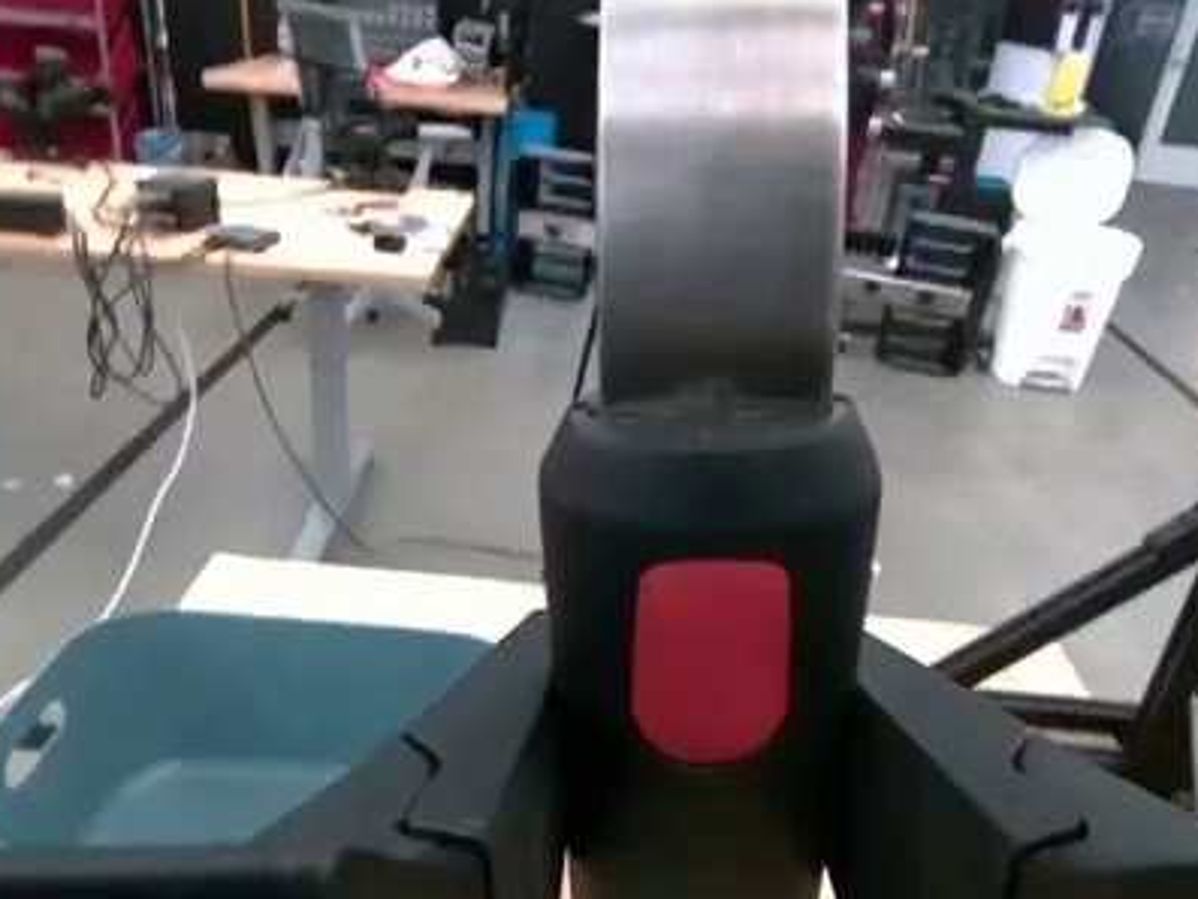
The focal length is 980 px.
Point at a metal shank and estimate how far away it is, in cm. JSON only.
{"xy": [722, 13], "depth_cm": 7.5}
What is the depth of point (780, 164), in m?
0.075
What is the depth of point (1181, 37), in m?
5.039
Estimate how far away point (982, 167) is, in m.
3.698
